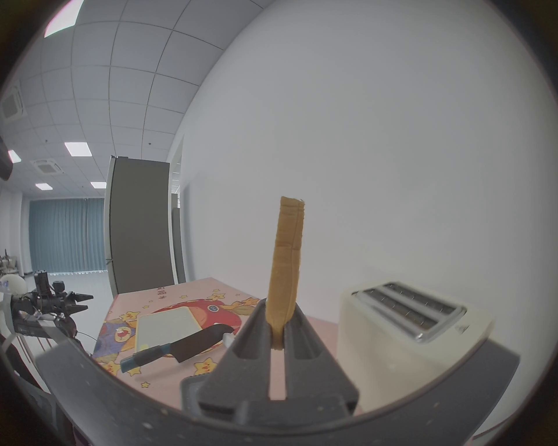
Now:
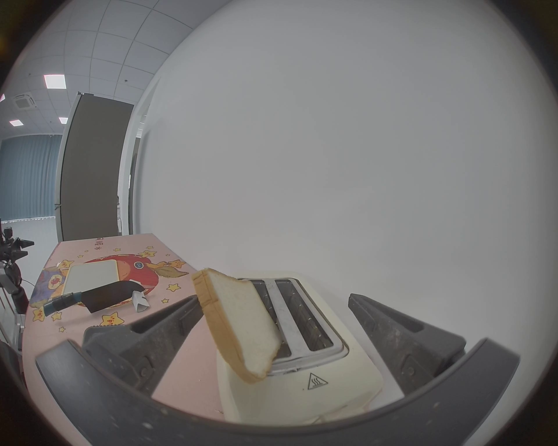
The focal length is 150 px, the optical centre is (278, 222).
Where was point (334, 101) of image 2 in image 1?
[376, 124]
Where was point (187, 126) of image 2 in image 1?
[233, 172]
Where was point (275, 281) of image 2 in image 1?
[384, 286]
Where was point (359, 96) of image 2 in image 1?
[395, 115]
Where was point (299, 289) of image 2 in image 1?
[405, 287]
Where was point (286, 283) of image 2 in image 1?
[392, 285]
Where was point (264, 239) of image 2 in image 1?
[349, 258]
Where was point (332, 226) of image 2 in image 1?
[409, 228]
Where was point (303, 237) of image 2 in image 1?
[387, 245]
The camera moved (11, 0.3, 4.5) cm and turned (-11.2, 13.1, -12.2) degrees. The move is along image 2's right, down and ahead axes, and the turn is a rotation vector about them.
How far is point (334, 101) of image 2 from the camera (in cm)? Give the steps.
Same point in image 1: (376, 124)
Lens distortion: too large to triangulate
Depth: about 24.3 cm
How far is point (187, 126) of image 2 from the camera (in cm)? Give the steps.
Same point in image 1: (233, 172)
Lens distortion: too large to triangulate
Depth: about 52.7 cm
